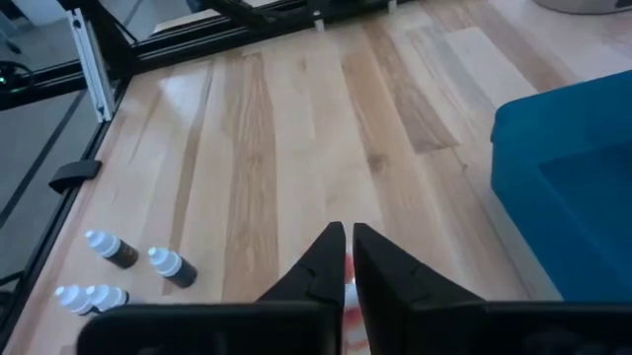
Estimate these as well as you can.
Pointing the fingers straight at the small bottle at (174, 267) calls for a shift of 11.6 cm left and 8.8 cm down.
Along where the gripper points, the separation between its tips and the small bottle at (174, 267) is 10.2 cm.
